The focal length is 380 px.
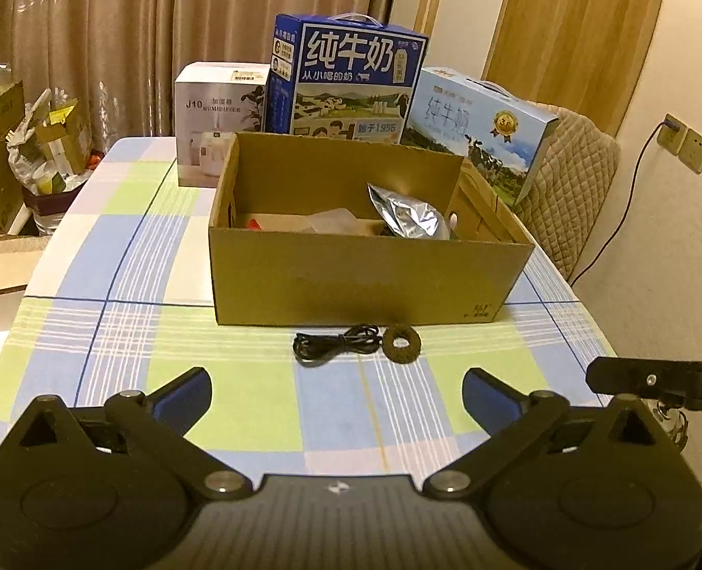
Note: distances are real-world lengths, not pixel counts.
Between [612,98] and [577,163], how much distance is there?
23.9 centimetres

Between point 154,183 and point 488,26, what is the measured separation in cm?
75.8

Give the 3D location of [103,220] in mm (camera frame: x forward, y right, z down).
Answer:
(476, -363, -94)

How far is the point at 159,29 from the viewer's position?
1080 millimetres

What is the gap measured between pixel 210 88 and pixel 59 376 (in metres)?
0.42

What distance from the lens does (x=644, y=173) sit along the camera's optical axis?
31.17 inches

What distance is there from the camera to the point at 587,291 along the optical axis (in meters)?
1.03

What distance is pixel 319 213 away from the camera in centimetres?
52.8

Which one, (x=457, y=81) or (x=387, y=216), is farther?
(x=457, y=81)

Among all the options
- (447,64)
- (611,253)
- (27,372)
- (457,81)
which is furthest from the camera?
(611,253)

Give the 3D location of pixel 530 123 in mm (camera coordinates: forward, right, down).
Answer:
(580, 317, -281)

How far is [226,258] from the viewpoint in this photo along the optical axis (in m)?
0.33

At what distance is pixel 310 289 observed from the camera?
0.38 m

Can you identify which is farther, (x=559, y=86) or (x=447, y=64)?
(x=447, y=64)

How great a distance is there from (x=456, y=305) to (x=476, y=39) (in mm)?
679

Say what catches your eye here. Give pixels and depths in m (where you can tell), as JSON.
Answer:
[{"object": "dark hair tie", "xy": [401, 346]}, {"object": "coiled black cable", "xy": [336, 347]}, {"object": "cardboard box", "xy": [369, 281], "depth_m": 0.379}, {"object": "silver foil bag", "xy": [413, 217], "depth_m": 0.467}, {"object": "white box", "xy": [217, 124], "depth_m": 0.505}, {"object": "checked table", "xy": [91, 312], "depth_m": 0.364}]

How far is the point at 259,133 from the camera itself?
45.9 cm

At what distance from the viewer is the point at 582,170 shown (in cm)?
85.8
